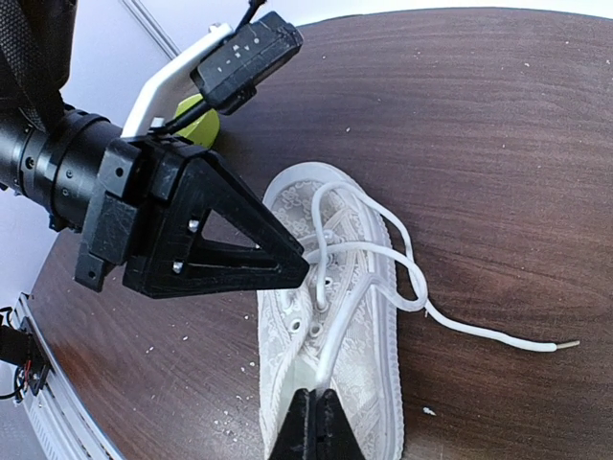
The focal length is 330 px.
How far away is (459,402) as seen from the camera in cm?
17.1

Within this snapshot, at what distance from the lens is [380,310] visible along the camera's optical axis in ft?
0.575

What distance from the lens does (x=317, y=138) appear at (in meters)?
0.345

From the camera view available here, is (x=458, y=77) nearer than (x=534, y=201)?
No

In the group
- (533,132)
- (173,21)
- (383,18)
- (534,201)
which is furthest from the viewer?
(173,21)

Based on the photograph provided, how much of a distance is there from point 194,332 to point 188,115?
0.697 feet

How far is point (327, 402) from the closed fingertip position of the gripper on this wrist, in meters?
0.014

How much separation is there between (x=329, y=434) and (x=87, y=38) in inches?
34.76

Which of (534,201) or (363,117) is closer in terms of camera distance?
(534,201)

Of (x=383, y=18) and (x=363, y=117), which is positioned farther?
(x=383, y=18)

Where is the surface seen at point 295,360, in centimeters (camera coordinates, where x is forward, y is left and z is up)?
(15.8, 0.8, -6.8)

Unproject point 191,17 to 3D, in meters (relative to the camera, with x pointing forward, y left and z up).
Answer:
(0.636, 0.291, 0.509)

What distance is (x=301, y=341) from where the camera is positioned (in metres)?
0.162

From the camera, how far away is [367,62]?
1.262 feet

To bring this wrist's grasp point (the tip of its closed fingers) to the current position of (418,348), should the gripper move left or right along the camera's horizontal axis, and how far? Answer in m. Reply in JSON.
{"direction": "right", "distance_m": 0.070}

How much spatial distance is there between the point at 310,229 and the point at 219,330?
0.128 meters

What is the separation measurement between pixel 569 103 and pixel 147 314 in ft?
1.632

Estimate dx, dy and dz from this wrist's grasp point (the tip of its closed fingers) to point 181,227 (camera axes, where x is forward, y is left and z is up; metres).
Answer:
(0.038, 0.056, 0.055)

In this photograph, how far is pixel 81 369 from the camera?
0.325 metres

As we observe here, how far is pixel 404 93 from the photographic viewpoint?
1.074ft

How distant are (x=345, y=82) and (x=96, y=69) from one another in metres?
0.634

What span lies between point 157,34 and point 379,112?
2.397ft

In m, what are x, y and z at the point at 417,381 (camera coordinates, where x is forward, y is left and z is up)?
(0.190, -0.070, -0.101)

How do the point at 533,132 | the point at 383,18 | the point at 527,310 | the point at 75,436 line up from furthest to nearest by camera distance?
the point at 383,18
the point at 75,436
the point at 533,132
the point at 527,310

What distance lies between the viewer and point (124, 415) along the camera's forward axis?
10.45 inches

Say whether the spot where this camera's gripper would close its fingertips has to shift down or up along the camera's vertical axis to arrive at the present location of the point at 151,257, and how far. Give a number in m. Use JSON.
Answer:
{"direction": "up", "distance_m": 0.042}

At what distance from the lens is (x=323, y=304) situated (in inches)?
7.10
